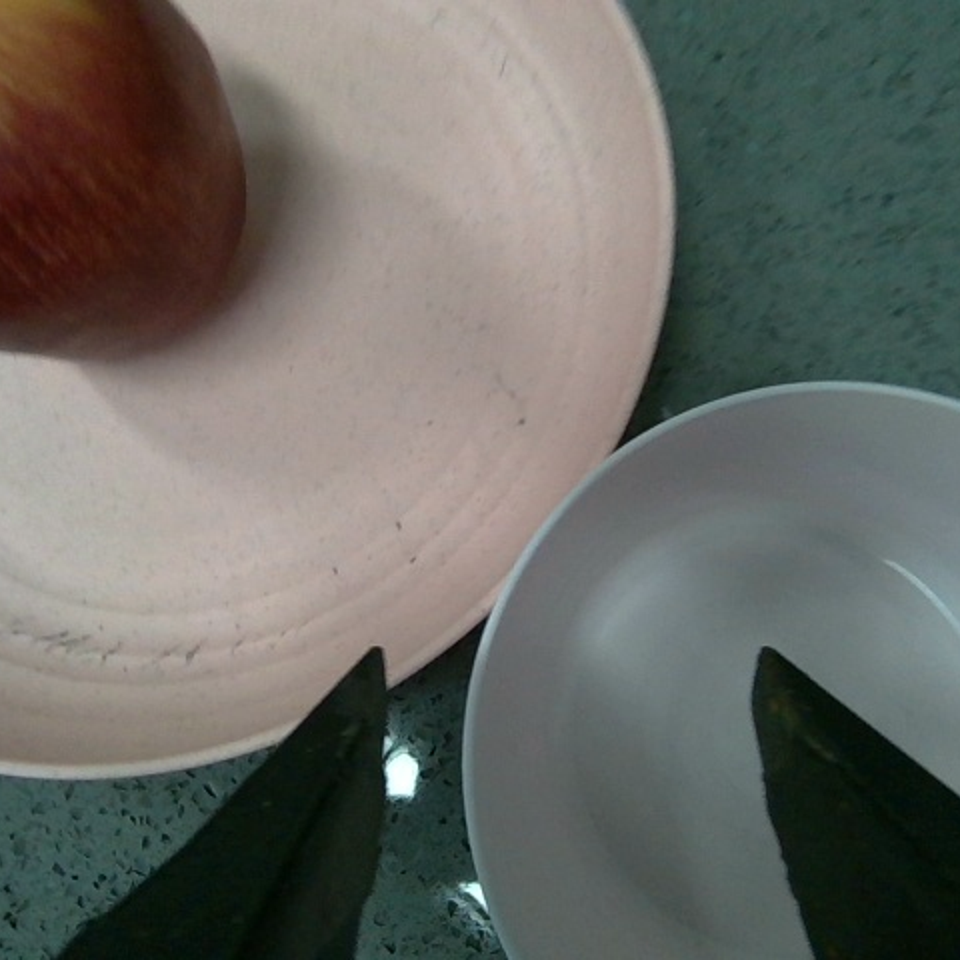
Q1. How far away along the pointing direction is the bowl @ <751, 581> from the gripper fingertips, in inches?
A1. The bowl @ <751, 581>: 2 inches.

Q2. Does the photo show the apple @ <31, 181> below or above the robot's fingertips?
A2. The apple @ <31, 181> appears above the robot's fingertips in the photo.

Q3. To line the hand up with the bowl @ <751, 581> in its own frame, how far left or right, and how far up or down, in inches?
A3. Go 2 inches right and 1 inch down.

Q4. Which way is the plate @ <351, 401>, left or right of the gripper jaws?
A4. Left for the plate @ <351, 401>.

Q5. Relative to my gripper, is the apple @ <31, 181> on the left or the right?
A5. Left, judging by the image.

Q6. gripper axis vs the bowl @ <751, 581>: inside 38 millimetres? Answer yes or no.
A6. no

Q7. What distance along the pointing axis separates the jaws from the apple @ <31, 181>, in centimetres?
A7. 5 centimetres ahead.

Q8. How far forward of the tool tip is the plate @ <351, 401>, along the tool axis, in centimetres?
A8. 9 centimetres more.

